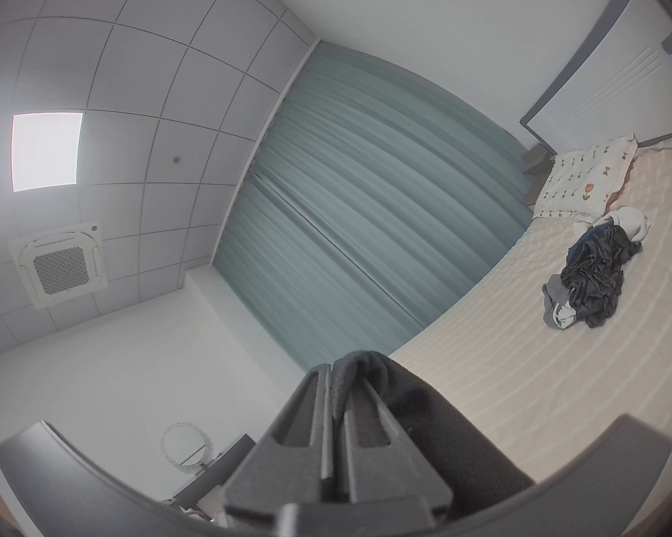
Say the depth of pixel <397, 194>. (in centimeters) Roughly 168.5 centimeters from the viewpoint.
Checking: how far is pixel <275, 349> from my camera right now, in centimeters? 270.9 centimeters.
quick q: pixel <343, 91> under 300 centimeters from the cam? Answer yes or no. Yes.
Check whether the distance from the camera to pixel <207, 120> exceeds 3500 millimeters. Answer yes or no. No.
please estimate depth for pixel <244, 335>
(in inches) Somewhere near 102.5 inches.
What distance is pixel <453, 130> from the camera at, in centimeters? It's about 135.4 centimeters away.
